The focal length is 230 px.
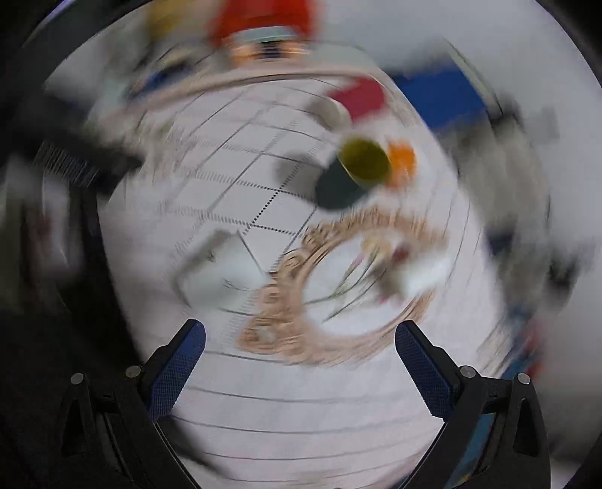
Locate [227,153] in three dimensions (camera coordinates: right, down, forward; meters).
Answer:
(-0.101, -0.145, 0.296)

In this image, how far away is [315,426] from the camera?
0.883ft

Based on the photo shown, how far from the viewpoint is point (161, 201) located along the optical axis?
26.4cm

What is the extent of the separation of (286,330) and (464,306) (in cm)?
35.6

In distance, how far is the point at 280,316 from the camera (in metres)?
0.282

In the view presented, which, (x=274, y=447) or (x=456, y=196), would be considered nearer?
(x=274, y=447)

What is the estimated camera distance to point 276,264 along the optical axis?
0.291 m

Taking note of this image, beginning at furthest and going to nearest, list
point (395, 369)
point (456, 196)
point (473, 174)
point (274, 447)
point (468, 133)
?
point (468, 133), point (473, 174), point (456, 196), point (395, 369), point (274, 447)

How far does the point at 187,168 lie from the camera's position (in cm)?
27.9

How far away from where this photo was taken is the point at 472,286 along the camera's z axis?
1.250ft

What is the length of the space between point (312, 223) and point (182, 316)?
0.207 meters

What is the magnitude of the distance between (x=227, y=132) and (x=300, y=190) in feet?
0.474

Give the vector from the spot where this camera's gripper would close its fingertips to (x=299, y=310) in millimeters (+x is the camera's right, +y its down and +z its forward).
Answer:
(0, 33, 160)

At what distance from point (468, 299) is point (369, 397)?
0.923ft

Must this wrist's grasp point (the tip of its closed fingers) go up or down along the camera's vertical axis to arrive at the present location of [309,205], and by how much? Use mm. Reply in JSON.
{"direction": "up", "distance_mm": 106}

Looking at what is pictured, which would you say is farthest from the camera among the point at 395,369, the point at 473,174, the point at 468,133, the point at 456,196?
the point at 468,133

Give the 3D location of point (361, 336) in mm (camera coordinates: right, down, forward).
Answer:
(89, 114, 305)

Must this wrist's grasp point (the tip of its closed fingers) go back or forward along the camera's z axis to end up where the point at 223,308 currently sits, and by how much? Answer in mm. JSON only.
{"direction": "forward", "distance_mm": 138}

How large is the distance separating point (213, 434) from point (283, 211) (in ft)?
1.070

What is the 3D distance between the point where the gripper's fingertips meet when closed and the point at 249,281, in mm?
163

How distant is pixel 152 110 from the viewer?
274 mm

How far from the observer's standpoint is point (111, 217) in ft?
0.790

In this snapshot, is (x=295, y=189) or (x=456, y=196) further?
(x=456, y=196)

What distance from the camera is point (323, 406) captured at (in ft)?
0.908

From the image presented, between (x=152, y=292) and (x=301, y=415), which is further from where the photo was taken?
(x=301, y=415)

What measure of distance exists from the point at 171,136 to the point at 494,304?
73.7cm

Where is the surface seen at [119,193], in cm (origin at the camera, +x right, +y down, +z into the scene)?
(-25.5, -8.8, 24.7)
